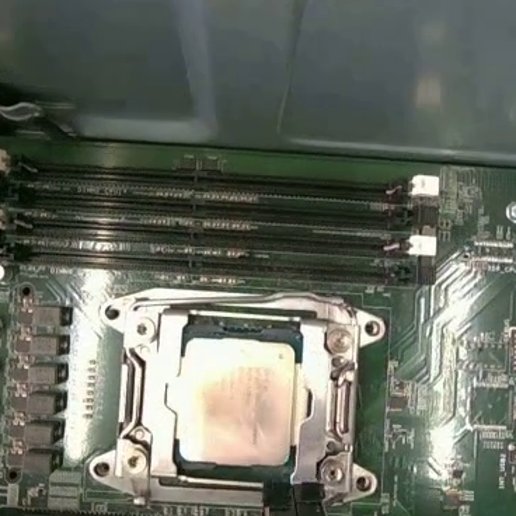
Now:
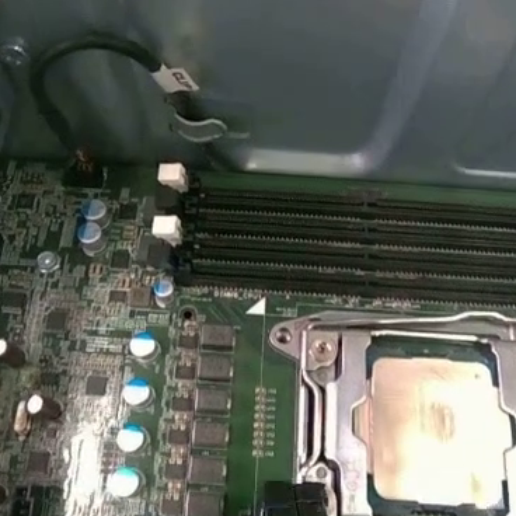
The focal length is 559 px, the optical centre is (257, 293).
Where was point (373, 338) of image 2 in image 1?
[192, 317]
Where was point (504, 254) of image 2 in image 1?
[334, 228]
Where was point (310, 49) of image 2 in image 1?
[87, 55]
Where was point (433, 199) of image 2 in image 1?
[270, 169]
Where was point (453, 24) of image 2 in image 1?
[214, 47]
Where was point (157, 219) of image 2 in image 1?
out of view
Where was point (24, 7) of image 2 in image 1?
out of view
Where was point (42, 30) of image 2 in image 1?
out of view
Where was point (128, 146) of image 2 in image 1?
out of view
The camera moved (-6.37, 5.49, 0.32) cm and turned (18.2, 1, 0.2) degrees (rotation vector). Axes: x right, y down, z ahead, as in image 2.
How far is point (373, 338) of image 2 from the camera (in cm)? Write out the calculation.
Match in image 1: (192, 317)
Lens distortion: small
With the camera's turn undone = (192, 317) rotated by (-18.2, -1, -0.2) degrees = (178, 504)
Disparity in x = 178 − 373 = -195 px
Pixels from centre = 178 − 257 = -79 px
Depth = (focal length × move right − pixels from centre × move ahead) / disparity = (559 × (-6.37) − (-79) × 0.32) / (-195) = (-3560.83 − (-25.28)) / (-195) = -3535.55 / (-195) = 18.1 cm
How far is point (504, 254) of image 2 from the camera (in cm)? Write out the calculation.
Match in image 1: (334, 228)
Lens distortion: small
With the camera's turn undone = (334, 228) rotated by (-18.2, -1, -0.2) degrees = (325, 407)
Disparity in x = 325 − 504 = -179 px
Pixels from centre = 325 − 257 = 68 px
Depth = (focal length × move right − pixels from centre × move ahead) / disparity = (559 × (-6.37) − 68 × 0.32) / (-179) = (-3560.83 − 21.76) / (-179) = -3582.59 / (-179) = 20.0 cm
